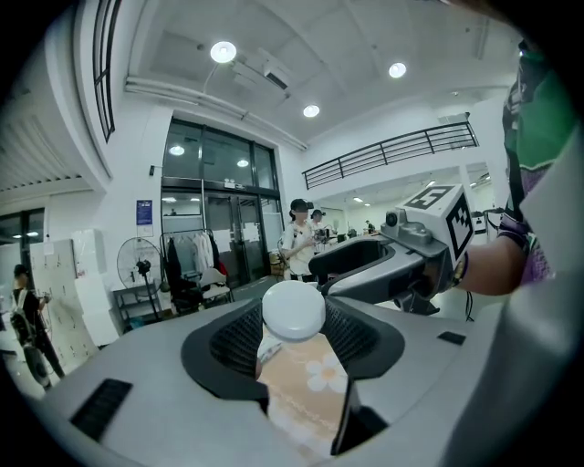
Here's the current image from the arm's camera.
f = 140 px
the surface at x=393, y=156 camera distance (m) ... 3.47
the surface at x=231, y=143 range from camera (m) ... 3.69
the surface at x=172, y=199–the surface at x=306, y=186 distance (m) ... 4.79
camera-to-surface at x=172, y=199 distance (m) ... 2.44
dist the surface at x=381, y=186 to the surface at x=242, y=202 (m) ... 4.74
